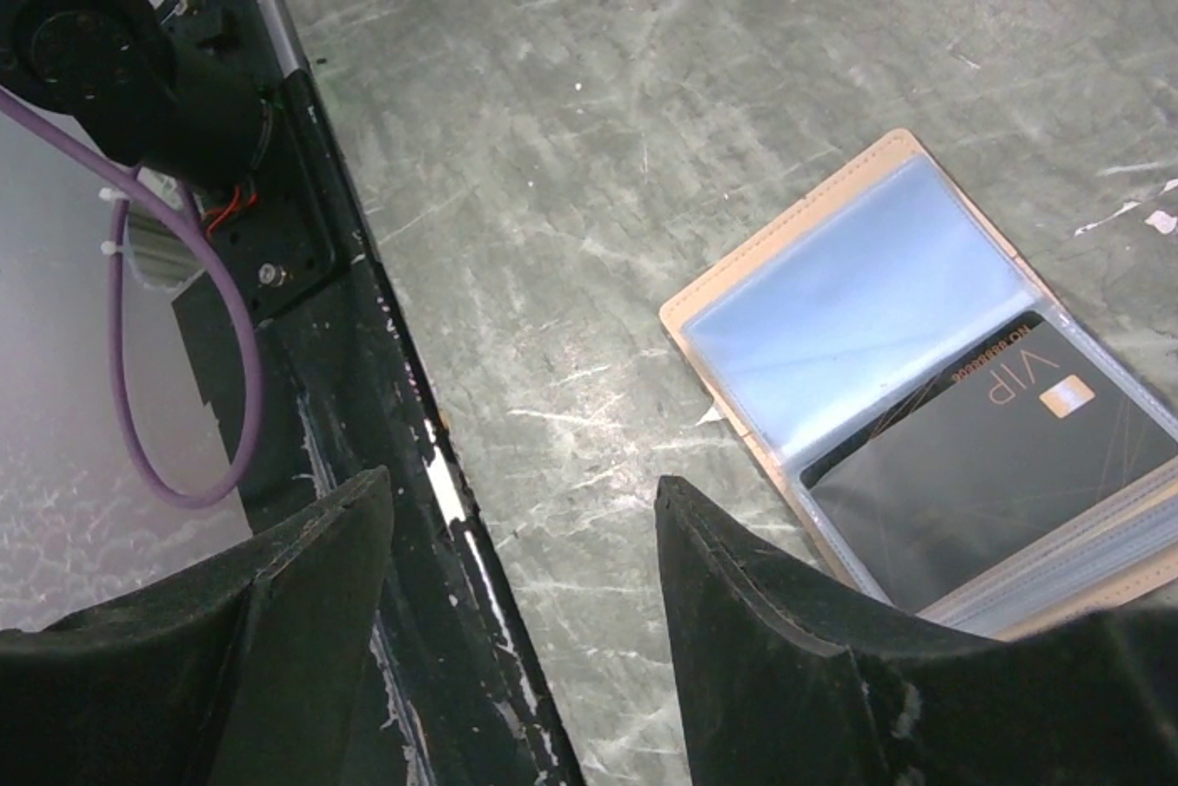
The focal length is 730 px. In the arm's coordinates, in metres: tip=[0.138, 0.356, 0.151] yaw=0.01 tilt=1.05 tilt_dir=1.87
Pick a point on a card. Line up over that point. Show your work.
Card: pixel (1029, 439)
Spot straight below the gripper: (701, 487)
Gap right in the picture ≈ 0.103 m
Gap up in the picture ≈ 0.014 m
Picture right, in the arm's axes = (cos(yaw), sin(yaw)) = (cos(0.01), sin(0.01)) = (1.000, 0.010)
Picture up, in the arm's axes = (-sin(yaw), cos(yaw)) = (-0.010, 1.000)
Move = gap right * picture right + gap up * picture up = 0.103 * (1.000, 0.010) + 0.014 * (-0.010, 1.000) = (0.103, 0.015) m
New position = tip + move = (0.138, 0.356) + (0.103, 0.015) = (0.241, 0.371) m
Length of the move = sqrt(0.103^2 + 0.015^2) = 0.104 m
Lined up to begin with (within 0.02 m)? 0.104 >= 0.02, so no
